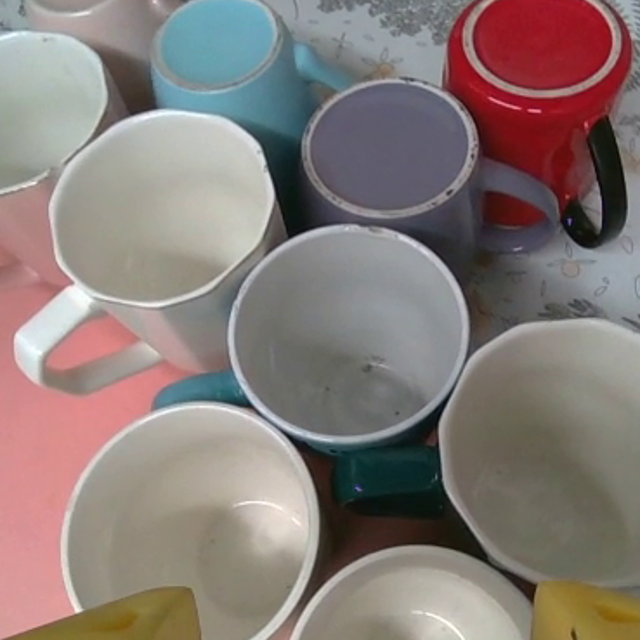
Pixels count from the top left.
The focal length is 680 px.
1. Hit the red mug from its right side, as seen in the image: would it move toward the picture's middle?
yes
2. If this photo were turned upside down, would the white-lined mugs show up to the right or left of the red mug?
right
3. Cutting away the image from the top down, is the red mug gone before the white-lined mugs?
yes
